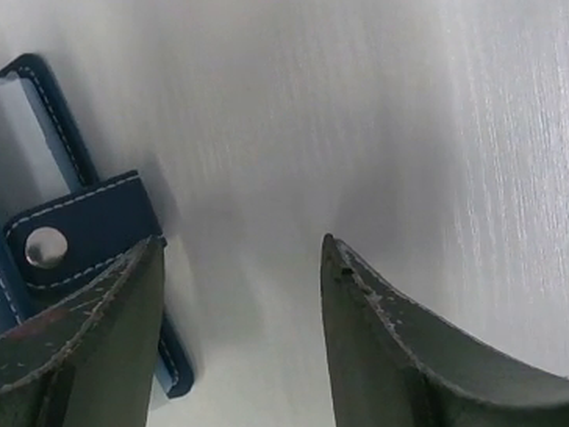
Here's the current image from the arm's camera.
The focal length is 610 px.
Q: How much farther from the viewer is the spot at pixel (x=7, y=94) than the spot at pixel (x=375, y=409) (centimeters)? Round it. Tell me briefly.
A: Approximately 7 centimeters.
Q: What's the camera depth reading for the spot at pixel (x=563, y=255) (centimeters)? Round it. Tell me briefly.
A: Roughly 14 centimeters.
Q: Depth to the spot at pixel (x=132, y=14), please. [centimeters] Round it. Tell me briefly.
A: Estimated at 15 centimeters.
Q: Estimate the camera's range to the spot at pixel (x=516, y=222). [centimeters] Round it. Tell me briefly.
A: It's about 14 centimeters away.
Q: Camera distance of the spot at pixel (x=171, y=168) (centimeters)? Round it. Tell me briefly.
A: That's 16 centimeters.
Q: How far away does the spot at pixel (x=551, y=16) sit from the point where this was shot (centimeters)? Round it. Tell me briefly.
A: 13 centimeters from the camera.
